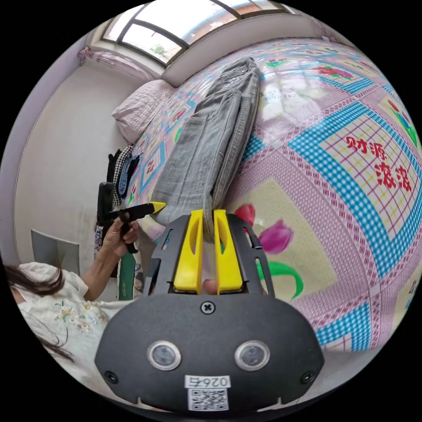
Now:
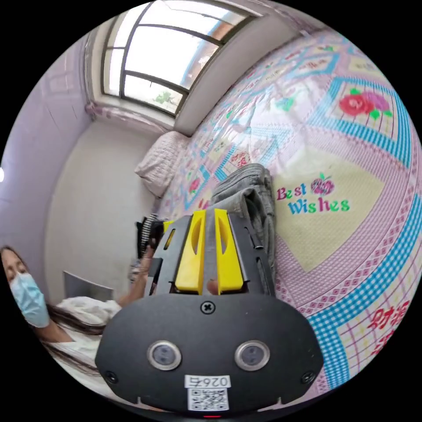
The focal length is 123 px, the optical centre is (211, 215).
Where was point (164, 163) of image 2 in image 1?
[144, 108]
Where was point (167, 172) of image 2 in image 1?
[145, 117]
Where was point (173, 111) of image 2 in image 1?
[166, 61]
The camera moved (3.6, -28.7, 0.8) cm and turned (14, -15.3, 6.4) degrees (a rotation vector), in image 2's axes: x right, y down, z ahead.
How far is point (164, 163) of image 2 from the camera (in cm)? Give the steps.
Match in image 1: (144, 108)
Lens distortion: too large to triangulate
Depth ≈ 193.1 cm
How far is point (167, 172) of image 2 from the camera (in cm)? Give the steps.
Match in image 1: (145, 117)
Lens distortion: too large to triangulate
Depth ≈ 196.4 cm
